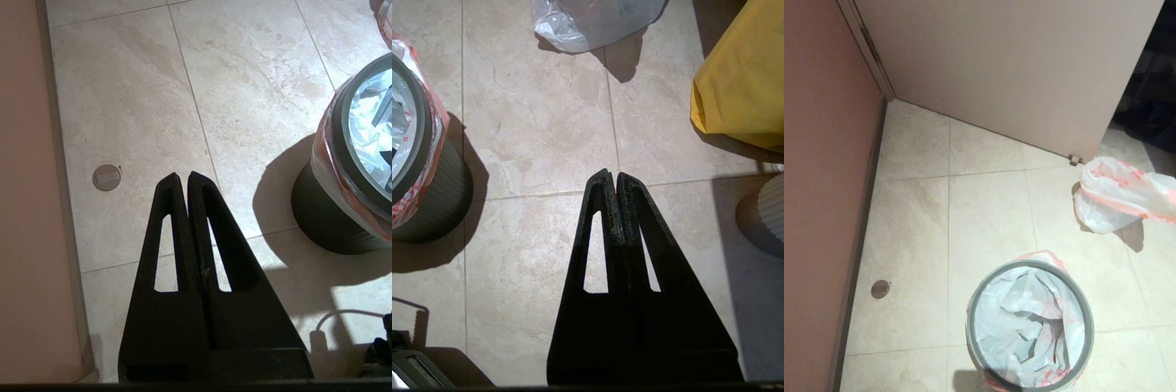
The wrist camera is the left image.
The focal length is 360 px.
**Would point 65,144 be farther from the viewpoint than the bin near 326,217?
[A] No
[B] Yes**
B

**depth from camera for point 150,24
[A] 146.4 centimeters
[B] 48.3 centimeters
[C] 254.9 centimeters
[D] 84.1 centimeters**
D

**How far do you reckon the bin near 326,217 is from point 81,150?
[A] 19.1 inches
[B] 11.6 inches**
A

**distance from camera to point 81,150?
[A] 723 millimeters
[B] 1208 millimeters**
A

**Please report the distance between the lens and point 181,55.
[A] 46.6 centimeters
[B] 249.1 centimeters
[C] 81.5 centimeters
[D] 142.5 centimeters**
C

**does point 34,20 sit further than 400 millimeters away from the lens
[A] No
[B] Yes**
B

